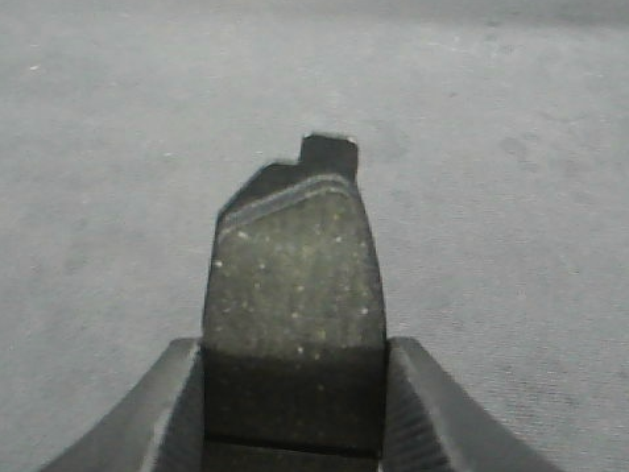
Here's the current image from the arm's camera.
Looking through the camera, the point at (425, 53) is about 62.2 centimetres away.
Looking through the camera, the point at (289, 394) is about 12.1 centimetres away.
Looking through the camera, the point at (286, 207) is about 13.1 centimetres away.
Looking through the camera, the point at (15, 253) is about 41.7 centimetres away.
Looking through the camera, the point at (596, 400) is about 35.9 centimetres away.
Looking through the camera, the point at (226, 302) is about 12.4 centimetres away.
